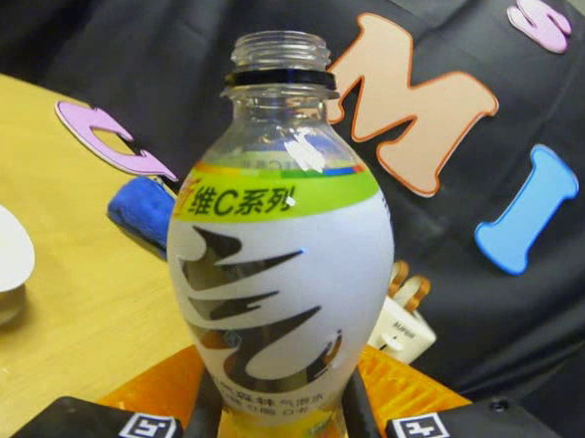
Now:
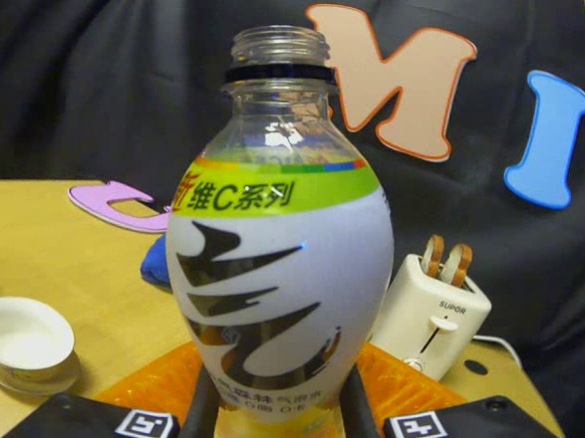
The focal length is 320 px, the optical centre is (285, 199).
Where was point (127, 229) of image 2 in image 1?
[102, 159]
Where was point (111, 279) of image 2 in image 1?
[75, 206]
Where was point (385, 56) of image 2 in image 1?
[413, 83]
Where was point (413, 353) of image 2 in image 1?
hidden
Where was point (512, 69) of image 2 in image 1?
[522, 136]
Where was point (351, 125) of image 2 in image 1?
[357, 135]
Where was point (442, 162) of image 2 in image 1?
[427, 198]
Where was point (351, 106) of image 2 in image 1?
[364, 117]
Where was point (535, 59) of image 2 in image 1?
[546, 134]
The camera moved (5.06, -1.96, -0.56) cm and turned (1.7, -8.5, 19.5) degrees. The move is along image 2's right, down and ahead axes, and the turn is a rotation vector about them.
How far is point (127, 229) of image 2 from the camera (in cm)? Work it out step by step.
Same point in image 1: (102, 159)
Lens distortion: too large to triangulate
Estimated depth ≈ 63.9 cm
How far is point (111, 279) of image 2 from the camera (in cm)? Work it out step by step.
Same point in image 1: (75, 206)
Lens distortion: too large to triangulate
Estimated depth ≈ 41.3 cm
